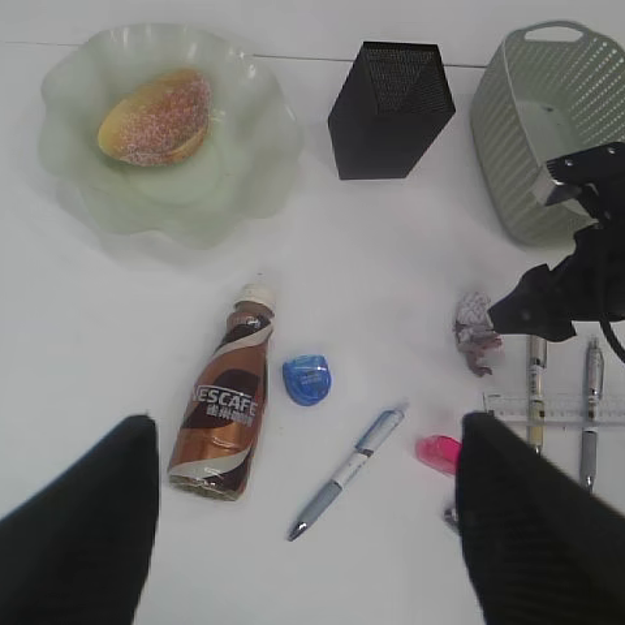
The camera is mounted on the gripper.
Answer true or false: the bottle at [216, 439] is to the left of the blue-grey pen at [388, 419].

True

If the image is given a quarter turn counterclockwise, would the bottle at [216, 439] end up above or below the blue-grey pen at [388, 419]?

Below

